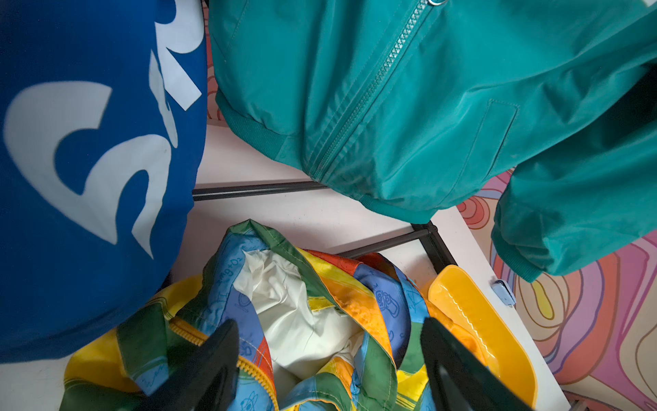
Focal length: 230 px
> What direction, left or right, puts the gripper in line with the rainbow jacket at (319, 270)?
left
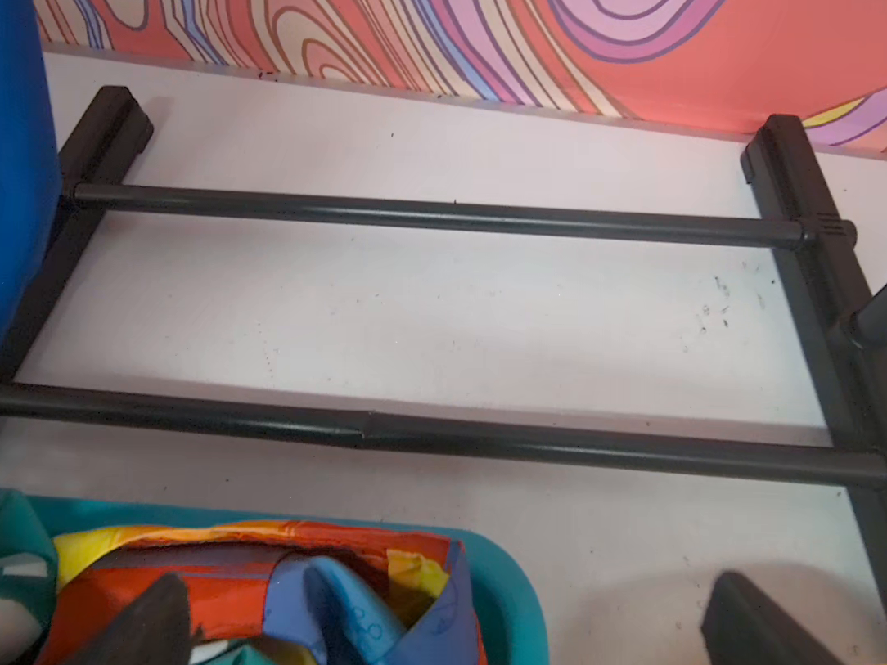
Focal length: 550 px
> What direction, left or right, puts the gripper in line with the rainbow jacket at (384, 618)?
left
